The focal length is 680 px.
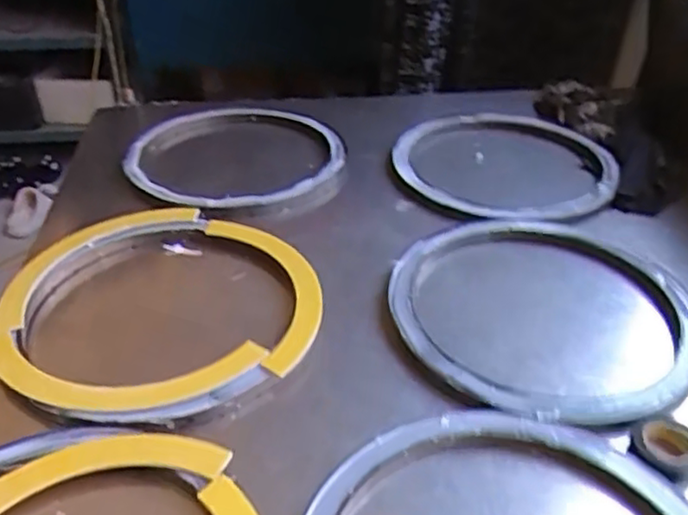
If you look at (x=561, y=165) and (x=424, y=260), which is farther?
(x=561, y=165)

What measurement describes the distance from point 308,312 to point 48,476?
11.43 inches

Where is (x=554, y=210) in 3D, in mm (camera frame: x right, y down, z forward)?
(274, -61, 880)

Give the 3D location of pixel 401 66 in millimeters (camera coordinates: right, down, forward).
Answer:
(152, -505, 1780)

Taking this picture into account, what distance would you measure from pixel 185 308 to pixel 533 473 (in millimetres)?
429

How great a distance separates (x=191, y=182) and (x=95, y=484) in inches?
23.95

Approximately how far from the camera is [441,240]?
0.85 meters

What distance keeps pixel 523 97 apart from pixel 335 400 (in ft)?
2.70

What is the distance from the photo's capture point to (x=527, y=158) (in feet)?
3.56

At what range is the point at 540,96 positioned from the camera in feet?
4.09

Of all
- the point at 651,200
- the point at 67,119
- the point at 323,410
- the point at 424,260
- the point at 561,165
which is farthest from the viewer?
the point at 67,119

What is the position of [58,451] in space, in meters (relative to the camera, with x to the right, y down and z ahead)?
(-0.243, 0.165, 0.573)

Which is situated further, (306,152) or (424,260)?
(306,152)

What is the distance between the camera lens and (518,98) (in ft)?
4.19

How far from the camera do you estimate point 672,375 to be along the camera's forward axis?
0.67 metres

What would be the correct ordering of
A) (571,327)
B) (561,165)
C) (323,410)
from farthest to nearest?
1. (561,165)
2. (571,327)
3. (323,410)

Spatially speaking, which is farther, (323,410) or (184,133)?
(184,133)

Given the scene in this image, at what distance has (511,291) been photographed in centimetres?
80.3

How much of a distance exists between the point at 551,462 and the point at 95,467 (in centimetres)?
39.3

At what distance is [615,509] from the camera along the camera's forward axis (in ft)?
1.82

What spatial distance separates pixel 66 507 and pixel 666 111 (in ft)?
3.22

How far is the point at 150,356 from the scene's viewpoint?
2.543ft

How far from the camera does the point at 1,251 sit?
208.3 centimetres
